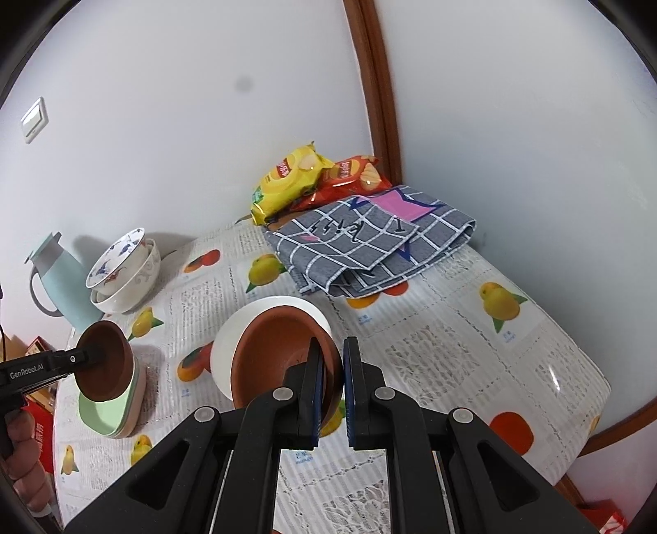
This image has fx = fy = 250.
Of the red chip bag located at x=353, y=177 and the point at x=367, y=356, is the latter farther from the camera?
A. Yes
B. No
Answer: B.
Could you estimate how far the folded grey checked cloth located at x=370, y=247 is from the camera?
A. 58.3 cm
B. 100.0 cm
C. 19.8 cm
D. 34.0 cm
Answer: D.
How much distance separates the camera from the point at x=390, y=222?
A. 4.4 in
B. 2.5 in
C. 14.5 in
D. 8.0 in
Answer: C.
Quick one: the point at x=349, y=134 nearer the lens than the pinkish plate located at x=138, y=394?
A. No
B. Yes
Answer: A.
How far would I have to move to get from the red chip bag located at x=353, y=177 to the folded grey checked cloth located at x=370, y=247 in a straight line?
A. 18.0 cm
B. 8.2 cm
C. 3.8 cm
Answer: A.
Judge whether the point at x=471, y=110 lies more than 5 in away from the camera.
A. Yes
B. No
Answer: A.
